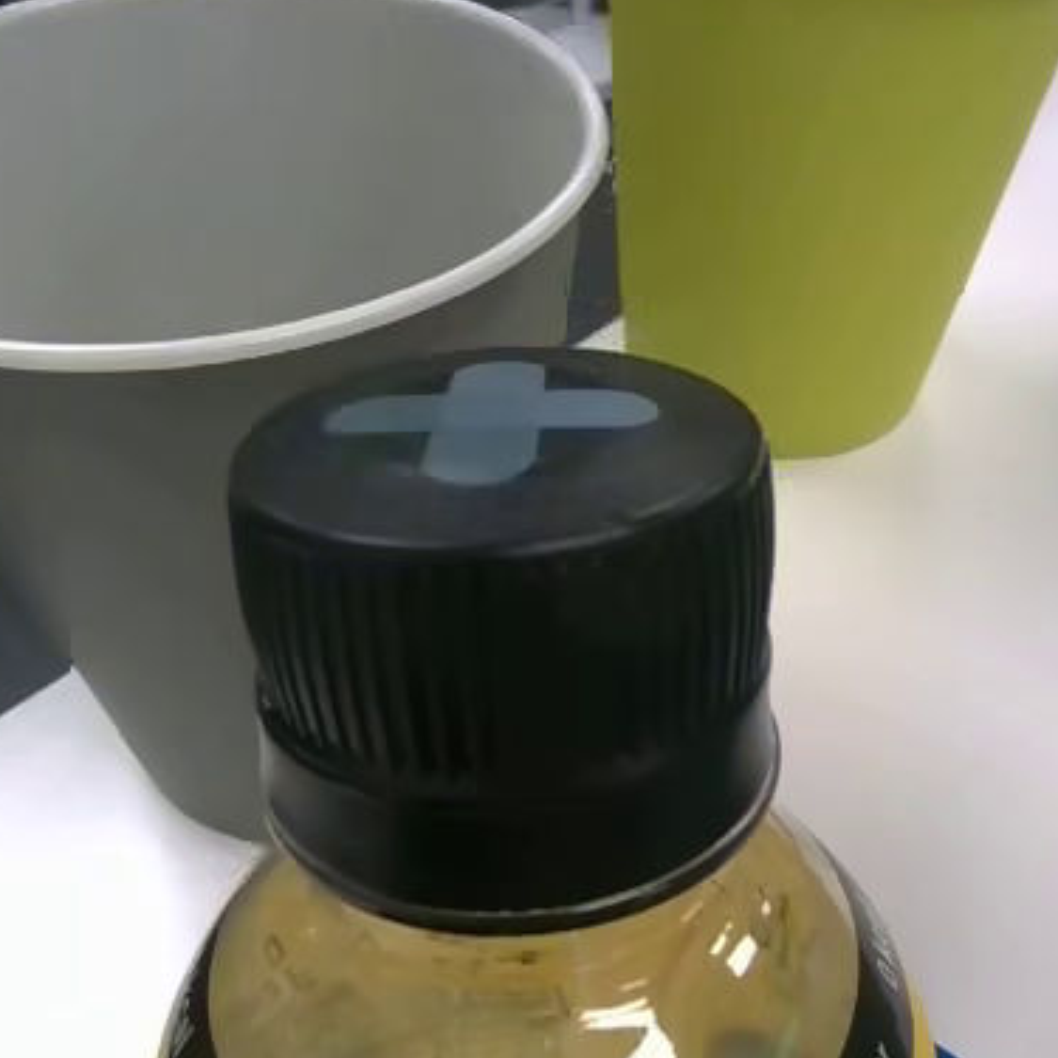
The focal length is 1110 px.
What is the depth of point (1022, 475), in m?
0.545
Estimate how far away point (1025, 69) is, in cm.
41.2
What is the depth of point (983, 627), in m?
0.479
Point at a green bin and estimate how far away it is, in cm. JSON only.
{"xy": [839, 148], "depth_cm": 41.8}
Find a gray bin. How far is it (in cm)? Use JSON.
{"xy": [170, 320], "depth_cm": 40.0}
